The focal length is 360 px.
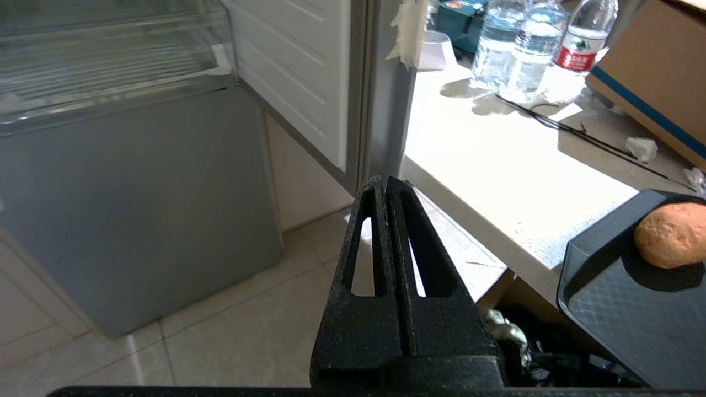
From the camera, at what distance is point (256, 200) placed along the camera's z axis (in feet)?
3.613

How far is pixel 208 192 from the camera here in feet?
3.241

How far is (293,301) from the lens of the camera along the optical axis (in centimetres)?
123.4

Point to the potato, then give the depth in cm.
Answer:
[669,234], 38.2 cm

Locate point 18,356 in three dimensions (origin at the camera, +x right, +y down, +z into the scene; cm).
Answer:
(-98.3, 46.3, 104.1)

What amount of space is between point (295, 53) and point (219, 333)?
3.198 ft

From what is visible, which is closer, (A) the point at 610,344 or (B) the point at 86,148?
(A) the point at 610,344

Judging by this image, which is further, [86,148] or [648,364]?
[86,148]

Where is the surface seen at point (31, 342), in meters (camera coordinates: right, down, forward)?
(-0.943, 0.422, 1.036)

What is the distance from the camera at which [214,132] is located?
90.1 cm

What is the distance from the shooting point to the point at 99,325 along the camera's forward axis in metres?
1.045

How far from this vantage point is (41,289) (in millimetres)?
963

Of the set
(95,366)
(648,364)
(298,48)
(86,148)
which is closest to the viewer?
(648,364)

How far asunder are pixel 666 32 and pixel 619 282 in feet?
1.214

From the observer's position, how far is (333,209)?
1.430m

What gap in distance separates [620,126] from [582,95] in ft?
0.346

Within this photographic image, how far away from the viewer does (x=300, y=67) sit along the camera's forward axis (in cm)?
49.6

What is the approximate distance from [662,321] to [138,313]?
1.247 meters

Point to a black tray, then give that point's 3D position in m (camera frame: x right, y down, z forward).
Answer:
[618, 325], at (0.264, 0.128, 0.356)
